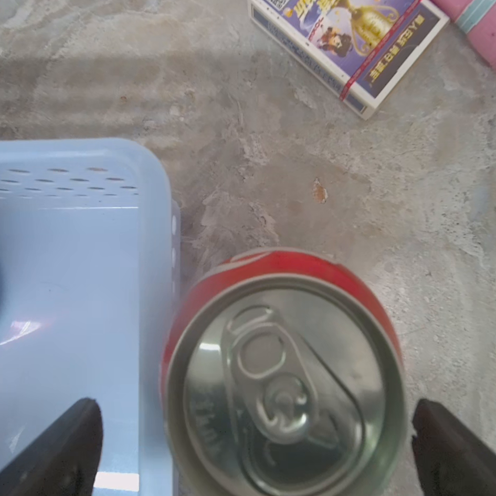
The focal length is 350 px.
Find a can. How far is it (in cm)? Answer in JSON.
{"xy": [283, 371], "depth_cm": 8.1}
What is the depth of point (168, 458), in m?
0.108
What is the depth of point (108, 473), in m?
0.187
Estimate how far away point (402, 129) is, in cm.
19.6
